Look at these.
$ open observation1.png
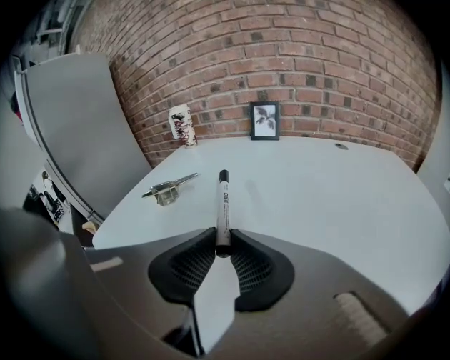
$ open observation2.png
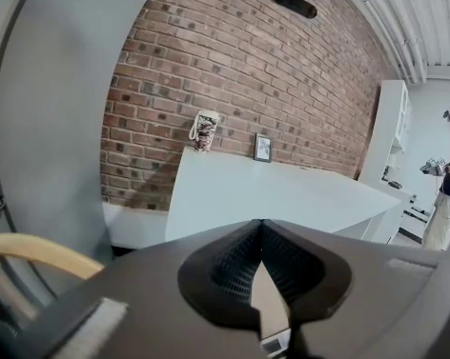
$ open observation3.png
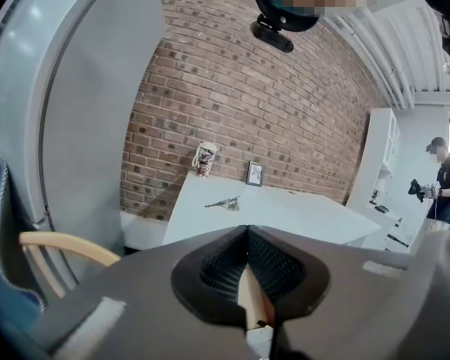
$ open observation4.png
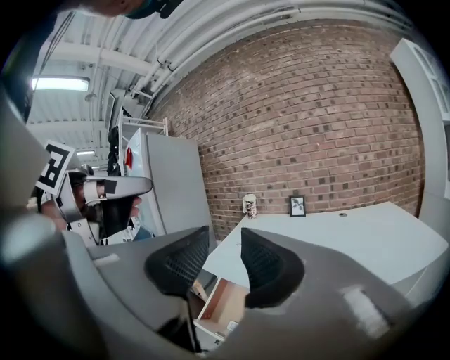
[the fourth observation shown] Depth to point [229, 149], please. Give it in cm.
88.5

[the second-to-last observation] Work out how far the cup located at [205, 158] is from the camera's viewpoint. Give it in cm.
65.8

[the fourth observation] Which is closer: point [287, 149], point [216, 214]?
point [287, 149]

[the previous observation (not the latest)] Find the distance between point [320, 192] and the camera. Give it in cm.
105.8

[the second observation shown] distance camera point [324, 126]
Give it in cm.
83.7

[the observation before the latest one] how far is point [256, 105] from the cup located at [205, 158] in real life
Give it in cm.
45.4

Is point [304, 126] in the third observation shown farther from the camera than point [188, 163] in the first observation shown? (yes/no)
yes

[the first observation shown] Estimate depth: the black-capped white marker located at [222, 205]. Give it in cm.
12.8

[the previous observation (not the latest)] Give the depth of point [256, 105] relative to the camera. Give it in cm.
71.5

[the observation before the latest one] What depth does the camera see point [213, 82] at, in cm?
63.0

